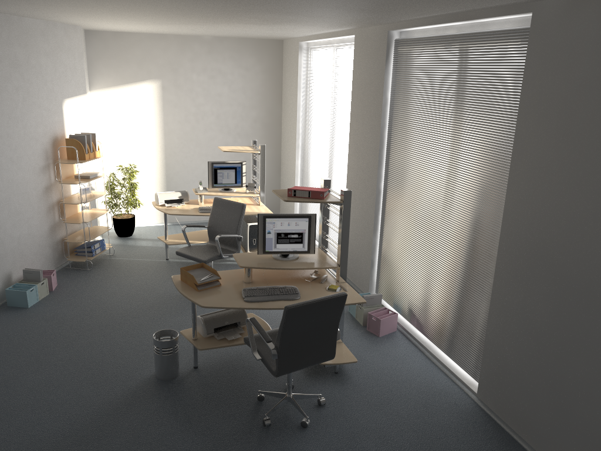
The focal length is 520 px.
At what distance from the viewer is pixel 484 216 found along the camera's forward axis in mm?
4099

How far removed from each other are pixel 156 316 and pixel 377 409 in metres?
2.58

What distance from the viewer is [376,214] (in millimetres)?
5766

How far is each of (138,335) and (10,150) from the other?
2.50 metres

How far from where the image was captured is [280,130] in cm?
886

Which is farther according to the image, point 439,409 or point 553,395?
point 439,409

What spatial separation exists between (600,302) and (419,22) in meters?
2.87

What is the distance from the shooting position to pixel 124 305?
18.7 ft

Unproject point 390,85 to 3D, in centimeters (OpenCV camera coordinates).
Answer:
(93, -145, 538)

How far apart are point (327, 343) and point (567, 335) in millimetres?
1570

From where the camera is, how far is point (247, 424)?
12.6 ft

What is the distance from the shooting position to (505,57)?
376cm

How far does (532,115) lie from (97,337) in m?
4.24

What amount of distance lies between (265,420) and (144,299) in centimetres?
260

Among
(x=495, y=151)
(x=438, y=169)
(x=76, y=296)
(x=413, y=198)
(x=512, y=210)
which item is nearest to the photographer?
(x=512, y=210)

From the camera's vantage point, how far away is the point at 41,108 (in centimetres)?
610

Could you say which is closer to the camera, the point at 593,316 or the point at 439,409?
the point at 593,316

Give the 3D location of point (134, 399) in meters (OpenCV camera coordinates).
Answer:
(-1.30, 1.37, 4.10)

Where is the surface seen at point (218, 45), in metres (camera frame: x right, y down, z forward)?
(-1.28, -2.82, 8.16)

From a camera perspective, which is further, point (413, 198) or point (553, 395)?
point (413, 198)

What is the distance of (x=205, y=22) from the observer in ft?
18.6

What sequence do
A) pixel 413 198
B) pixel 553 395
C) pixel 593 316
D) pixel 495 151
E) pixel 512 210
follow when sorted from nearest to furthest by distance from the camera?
pixel 593 316 < pixel 553 395 < pixel 512 210 < pixel 495 151 < pixel 413 198

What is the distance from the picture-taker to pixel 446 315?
15.3ft
